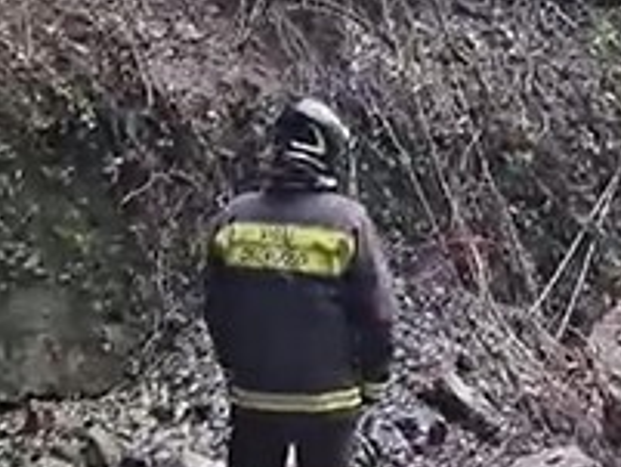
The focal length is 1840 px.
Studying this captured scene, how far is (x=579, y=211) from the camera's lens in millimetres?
11627

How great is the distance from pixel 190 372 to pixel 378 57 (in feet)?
8.45

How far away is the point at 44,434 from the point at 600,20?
5454 mm

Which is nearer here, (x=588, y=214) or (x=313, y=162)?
(x=313, y=162)

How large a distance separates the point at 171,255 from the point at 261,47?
63.1 inches

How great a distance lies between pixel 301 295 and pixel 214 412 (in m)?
2.82

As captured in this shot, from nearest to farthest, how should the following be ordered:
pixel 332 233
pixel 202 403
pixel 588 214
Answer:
pixel 332 233 < pixel 202 403 < pixel 588 214

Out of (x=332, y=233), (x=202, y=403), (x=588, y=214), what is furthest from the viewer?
(x=588, y=214)

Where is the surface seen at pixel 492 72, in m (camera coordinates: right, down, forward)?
(1.17, -1.03, 11.71)

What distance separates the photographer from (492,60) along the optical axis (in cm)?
1179

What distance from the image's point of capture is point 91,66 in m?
10.3

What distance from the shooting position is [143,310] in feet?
32.5

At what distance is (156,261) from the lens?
32.9 ft

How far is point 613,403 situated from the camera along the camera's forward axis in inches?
389

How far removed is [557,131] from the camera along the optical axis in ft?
39.0

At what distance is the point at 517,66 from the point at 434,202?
1.40 meters

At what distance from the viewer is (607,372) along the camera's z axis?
10164 millimetres

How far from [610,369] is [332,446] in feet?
12.1

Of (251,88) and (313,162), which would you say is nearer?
(313,162)

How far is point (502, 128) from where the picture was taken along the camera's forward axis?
11.6 metres

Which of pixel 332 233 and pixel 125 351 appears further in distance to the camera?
pixel 125 351

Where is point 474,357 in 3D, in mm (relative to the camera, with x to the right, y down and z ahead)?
(906, 685, 10180)

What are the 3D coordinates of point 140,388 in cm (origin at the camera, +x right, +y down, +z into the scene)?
(-87, 79, 964)
